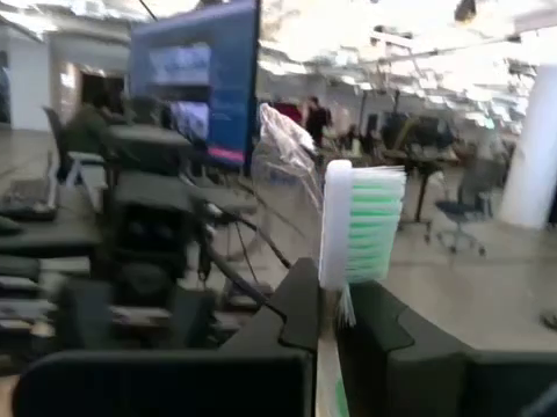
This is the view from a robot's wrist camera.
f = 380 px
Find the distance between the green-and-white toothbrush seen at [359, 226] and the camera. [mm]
85 mm or so.
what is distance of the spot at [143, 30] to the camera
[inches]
Its depth is about 47.7 in.
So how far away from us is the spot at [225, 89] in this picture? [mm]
960 mm.
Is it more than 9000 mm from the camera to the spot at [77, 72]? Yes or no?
no
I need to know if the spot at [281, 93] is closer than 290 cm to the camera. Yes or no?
no
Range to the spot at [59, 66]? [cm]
Depth: 488.5 cm.
